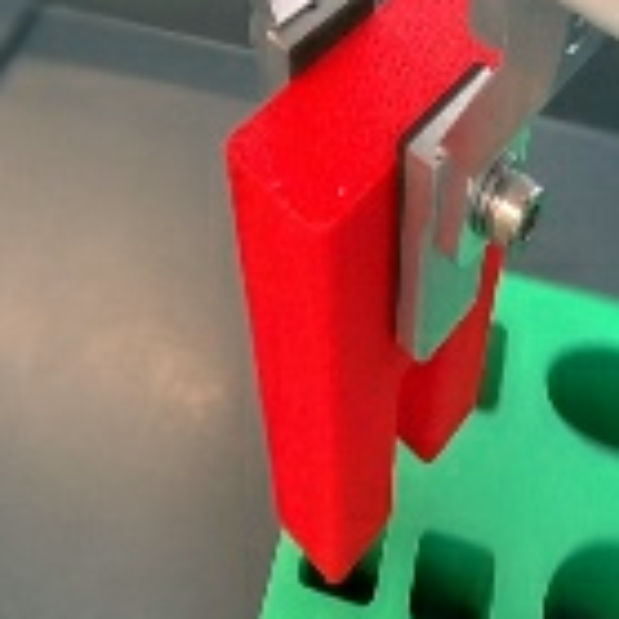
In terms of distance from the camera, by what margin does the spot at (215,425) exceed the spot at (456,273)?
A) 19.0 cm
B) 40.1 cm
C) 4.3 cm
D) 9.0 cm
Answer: A
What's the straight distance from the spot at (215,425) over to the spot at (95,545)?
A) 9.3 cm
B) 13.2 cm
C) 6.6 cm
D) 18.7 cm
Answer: C
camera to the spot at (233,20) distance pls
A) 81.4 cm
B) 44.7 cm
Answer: B
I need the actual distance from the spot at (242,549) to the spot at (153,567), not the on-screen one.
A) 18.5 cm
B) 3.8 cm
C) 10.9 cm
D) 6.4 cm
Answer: B
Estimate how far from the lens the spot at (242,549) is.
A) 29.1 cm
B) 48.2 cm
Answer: A
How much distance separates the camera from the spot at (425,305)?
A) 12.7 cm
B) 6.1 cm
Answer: A
